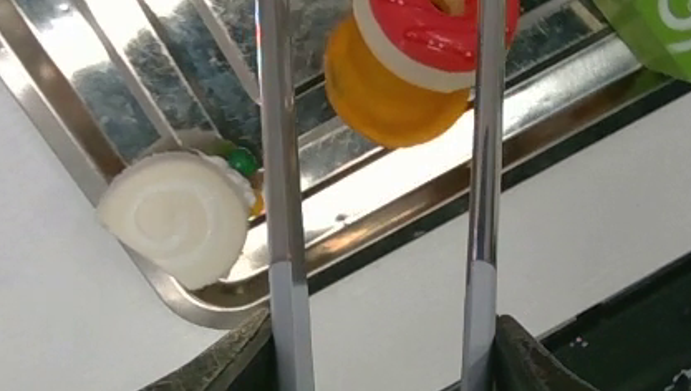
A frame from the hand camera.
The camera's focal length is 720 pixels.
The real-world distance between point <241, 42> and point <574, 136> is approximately 15.8cm.
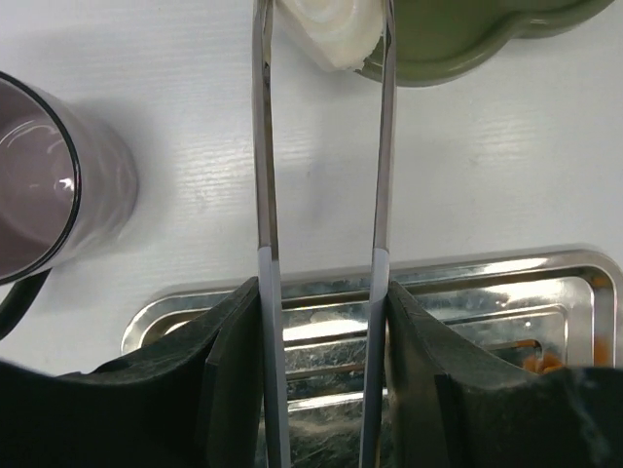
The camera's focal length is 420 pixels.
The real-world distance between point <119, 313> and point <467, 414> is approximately 26.2cm.
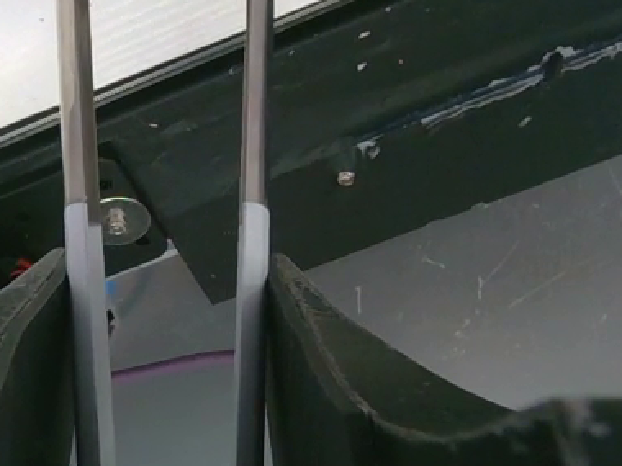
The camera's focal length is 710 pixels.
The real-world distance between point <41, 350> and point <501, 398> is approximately 47.0cm.
